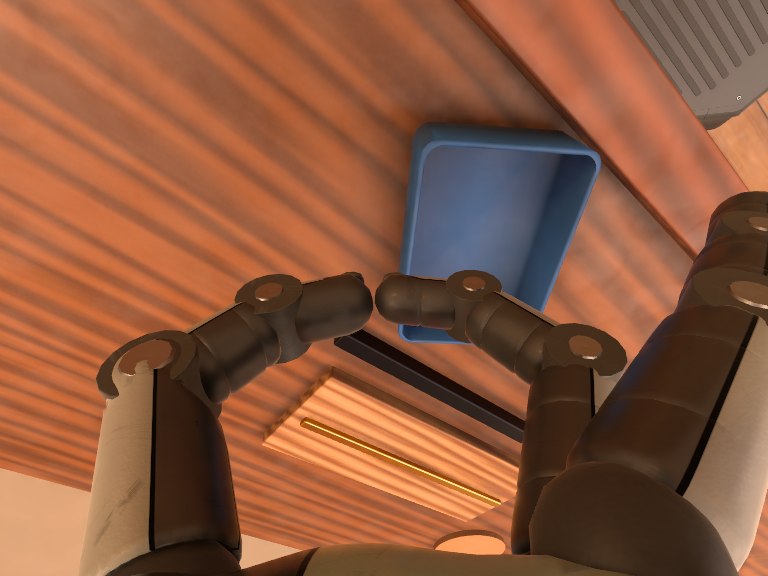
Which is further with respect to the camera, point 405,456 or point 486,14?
point 405,456

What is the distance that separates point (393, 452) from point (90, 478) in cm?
33.5

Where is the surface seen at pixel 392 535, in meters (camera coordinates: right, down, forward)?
(0.012, 0.336, 0.518)

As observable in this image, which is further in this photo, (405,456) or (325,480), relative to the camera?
(325,480)

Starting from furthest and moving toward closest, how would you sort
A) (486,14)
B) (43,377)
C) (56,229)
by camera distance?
(43,377), (56,229), (486,14)

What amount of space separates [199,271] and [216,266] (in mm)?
13

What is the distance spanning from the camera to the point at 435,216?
0.796 feet

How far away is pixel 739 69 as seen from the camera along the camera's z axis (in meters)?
0.67

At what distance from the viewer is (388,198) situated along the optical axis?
0.781ft

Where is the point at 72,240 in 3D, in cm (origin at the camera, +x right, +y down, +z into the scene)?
(-20.3, -3.1, 25.0)

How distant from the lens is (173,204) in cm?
23.7

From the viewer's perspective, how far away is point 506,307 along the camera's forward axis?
101mm

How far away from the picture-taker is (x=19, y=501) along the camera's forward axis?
85.3cm

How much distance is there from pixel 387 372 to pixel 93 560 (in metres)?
0.26

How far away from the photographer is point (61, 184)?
0.748 ft

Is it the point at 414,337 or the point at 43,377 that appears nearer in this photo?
the point at 414,337

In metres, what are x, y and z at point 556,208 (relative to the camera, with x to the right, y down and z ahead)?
(0.101, -0.047, 0.224)

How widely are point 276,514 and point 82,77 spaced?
0.48 m

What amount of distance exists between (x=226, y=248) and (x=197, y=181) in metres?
0.05

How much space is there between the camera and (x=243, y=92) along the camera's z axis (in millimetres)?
202

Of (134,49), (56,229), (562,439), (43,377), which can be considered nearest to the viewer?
(562,439)

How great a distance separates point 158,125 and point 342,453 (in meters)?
0.31

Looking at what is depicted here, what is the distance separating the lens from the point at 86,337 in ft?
0.98
